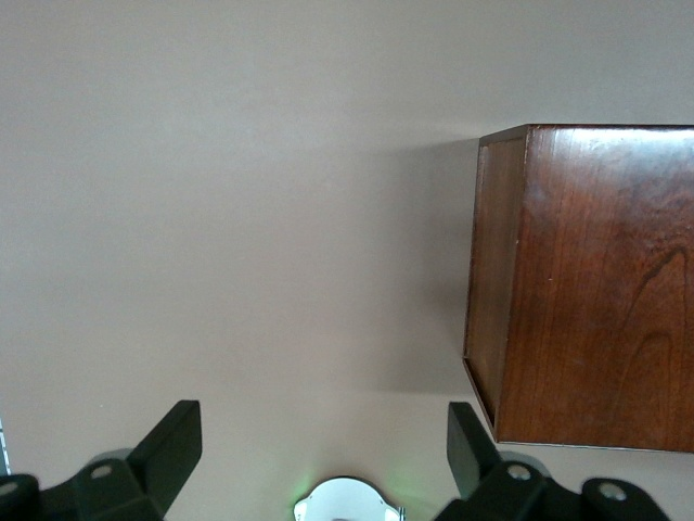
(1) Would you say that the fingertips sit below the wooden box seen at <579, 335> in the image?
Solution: Yes.
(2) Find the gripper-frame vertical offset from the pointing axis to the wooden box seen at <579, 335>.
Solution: 36 mm down.
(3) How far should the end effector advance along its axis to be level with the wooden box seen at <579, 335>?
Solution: Approx. 271 mm.
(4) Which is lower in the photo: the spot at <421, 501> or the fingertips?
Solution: The spot at <421, 501>.
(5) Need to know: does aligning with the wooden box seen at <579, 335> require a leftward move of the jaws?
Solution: No
